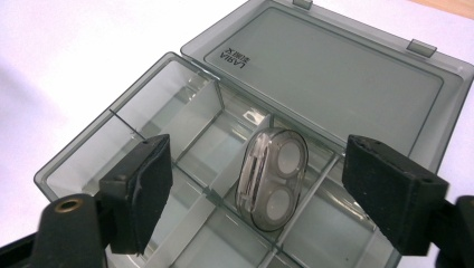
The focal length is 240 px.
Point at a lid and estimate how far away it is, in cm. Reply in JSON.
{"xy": [359, 82], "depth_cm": 20.4}
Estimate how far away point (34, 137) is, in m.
0.22
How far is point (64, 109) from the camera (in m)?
0.23
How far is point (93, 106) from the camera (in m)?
0.23
